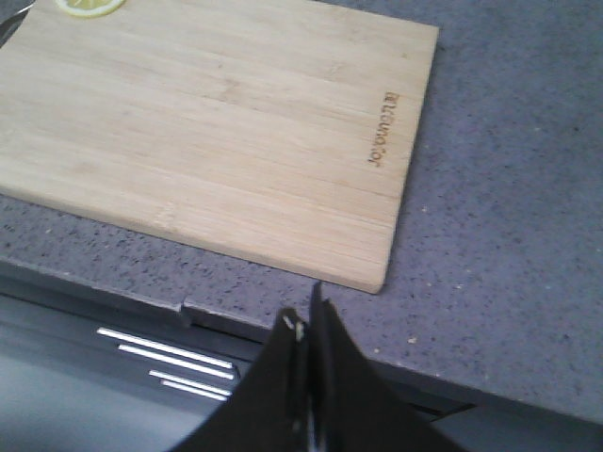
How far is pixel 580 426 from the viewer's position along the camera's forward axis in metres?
0.28

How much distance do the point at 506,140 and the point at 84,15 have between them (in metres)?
0.35

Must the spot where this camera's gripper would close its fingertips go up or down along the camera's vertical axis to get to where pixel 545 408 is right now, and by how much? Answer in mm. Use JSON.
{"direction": "down", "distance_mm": 78}

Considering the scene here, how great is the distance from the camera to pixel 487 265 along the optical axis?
30.8 cm

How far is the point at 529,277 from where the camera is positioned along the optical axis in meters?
0.30

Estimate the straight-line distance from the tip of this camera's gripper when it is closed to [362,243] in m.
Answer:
0.18

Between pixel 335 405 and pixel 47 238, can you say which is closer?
pixel 335 405

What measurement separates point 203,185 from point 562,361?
0.25 meters

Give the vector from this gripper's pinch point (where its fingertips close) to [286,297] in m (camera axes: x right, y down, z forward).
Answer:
(-0.010, 0.020, 0.175)

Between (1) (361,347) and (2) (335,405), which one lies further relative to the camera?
(1) (361,347)

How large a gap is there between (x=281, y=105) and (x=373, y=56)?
3.60 inches

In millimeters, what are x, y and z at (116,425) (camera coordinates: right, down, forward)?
(-404, 466, 1037)

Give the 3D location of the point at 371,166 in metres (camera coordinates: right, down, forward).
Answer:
(0.051, -0.034, 0.322)

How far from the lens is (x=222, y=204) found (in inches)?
11.93

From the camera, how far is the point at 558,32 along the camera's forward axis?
424 mm

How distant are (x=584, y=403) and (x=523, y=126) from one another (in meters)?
0.20

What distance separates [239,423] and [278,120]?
0.947ft

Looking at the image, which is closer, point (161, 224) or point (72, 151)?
point (161, 224)

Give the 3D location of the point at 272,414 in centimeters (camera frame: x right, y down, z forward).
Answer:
(-0.4, 3.0, 7.0)

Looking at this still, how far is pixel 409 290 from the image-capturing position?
11.68 inches

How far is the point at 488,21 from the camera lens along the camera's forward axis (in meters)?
0.43

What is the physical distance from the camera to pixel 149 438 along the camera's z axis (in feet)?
3.38

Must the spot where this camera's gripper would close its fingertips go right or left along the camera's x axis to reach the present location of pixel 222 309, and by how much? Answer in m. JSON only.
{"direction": "left", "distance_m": 0.050}

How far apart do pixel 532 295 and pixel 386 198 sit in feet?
0.36

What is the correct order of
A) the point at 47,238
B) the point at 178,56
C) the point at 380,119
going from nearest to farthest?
the point at 47,238
the point at 380,119
the point at 178,56

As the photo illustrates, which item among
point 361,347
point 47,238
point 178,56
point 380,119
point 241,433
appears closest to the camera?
point 241,433

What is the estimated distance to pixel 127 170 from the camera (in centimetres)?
31.3
